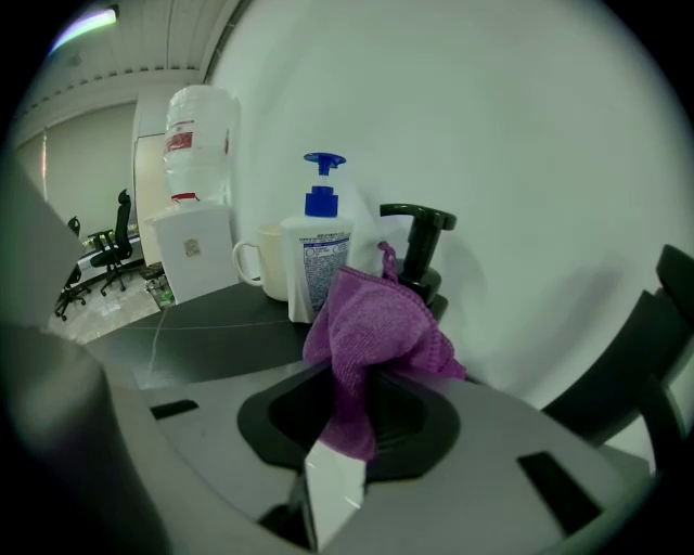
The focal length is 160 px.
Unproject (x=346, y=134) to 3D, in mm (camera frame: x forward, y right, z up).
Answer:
(152, -2, 160)

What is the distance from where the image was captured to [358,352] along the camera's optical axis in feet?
0.30

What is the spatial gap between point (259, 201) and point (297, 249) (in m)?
0.31

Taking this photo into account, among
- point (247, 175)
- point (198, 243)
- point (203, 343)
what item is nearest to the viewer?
point (203, 343)

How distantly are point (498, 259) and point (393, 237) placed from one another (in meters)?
0.09

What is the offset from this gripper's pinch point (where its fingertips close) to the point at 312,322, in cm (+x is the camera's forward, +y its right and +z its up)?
(7.1, -3.3, 0.1)

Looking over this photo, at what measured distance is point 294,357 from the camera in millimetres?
146

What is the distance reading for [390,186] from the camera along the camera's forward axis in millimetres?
141

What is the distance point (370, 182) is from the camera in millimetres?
154

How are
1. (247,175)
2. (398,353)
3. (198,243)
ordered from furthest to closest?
(198,243) > (247,175) > (398,353)

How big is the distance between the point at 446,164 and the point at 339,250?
12.0 cm

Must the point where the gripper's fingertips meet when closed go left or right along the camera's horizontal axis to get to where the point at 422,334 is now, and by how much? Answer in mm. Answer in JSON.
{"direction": "right", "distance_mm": 54}

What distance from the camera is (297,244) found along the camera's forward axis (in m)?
0.13

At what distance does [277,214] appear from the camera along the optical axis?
29.7cm

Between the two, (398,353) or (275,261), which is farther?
(275,261)

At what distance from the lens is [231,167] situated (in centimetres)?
46.2

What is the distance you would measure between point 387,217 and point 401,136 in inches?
3.07

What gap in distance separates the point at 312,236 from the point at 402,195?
3.52 inches

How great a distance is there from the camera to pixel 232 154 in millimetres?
432

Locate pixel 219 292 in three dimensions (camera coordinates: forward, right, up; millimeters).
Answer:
(213, -197, -24)

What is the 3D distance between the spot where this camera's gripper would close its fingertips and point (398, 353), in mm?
41

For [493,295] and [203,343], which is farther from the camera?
[203,343]

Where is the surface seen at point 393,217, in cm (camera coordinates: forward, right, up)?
(15.0, 4.3, 5.7)

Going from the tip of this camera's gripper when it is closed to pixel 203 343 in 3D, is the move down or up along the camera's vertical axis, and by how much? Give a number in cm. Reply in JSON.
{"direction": "down", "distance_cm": 2.1}

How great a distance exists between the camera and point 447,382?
0.219 ft

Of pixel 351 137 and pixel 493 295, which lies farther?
pixel 351 137

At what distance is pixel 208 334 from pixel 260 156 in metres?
0.37
